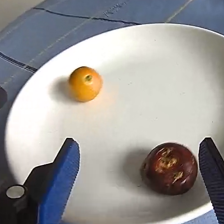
Question: how wide is the small orange fruit near (84, 84), more than 2 centimeters?
Answer: yes

Question: Depth reading at the white plate near (180, 54)? (Unit: centimetres)
Answer: 30.2 centimeters

Question: From where this photo was taken, how far away is the dark brown fruit near (170, 169)? (Unit: centimetres)
Answer: 16.9 centimeters

Question: How far away from the viewer does the small orange fruit near (84, 84) sit? (Unit: centimetres)
Answer: 26.3 centimeters

